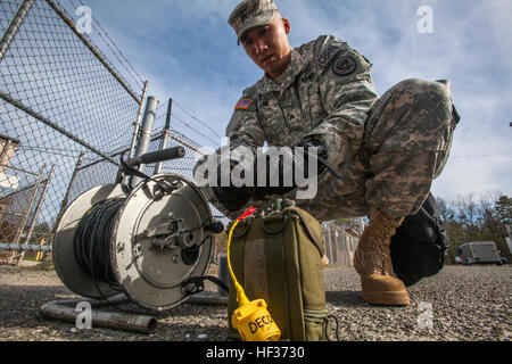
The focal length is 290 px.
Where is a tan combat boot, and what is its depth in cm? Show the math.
Location: (379, 262)
Edge pixels: (373, 209), (384, 304)
Apparent size = sqrt((384 - 373)**2 + (304 - 209)**2) = 96 px
Actual size ~ 24.8 cm
Depth = focal length * actual size / apparent size = 290 * 24.8 / 96 = 74.9 cm
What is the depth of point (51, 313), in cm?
59.8
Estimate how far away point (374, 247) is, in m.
0.783
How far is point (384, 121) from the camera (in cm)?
77.7
